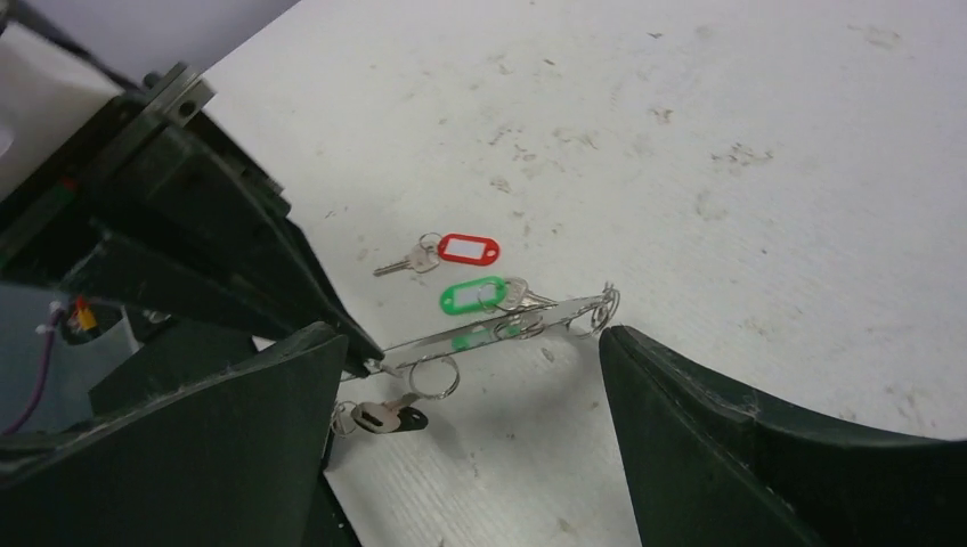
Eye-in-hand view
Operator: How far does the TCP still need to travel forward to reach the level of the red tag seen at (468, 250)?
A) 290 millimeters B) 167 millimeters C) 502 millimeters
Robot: B) 167 millimeters
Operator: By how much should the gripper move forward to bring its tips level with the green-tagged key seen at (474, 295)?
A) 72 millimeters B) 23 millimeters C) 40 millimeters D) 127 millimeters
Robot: D) 127 millimeters
